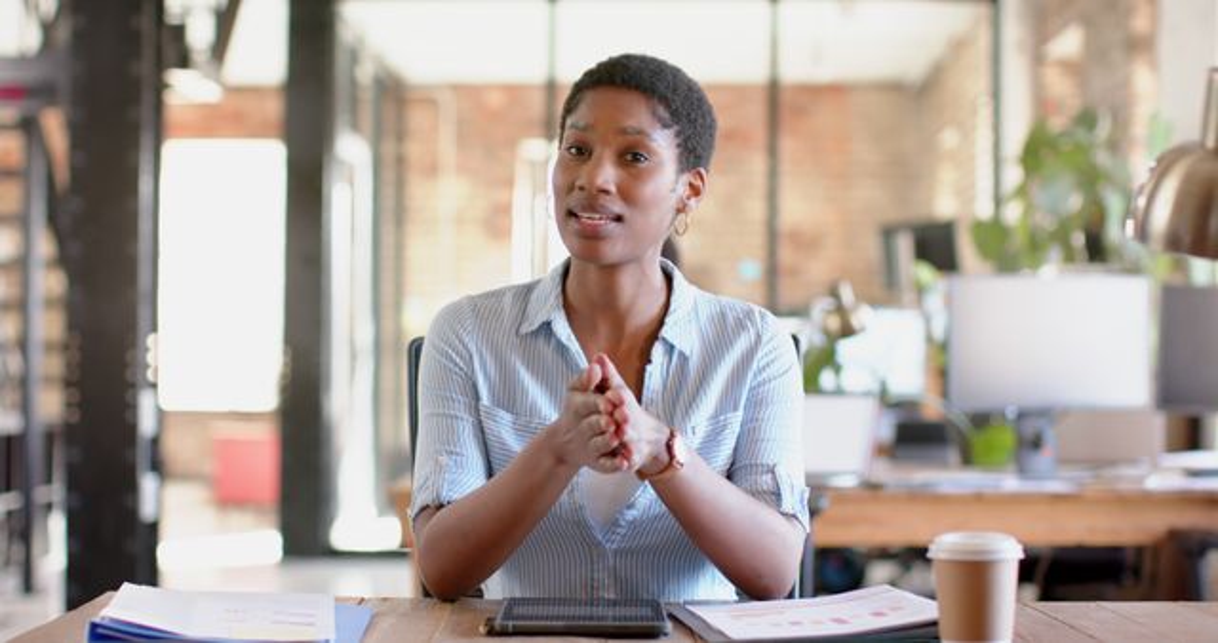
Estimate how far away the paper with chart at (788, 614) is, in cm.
170.5
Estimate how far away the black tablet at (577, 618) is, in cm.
167.5
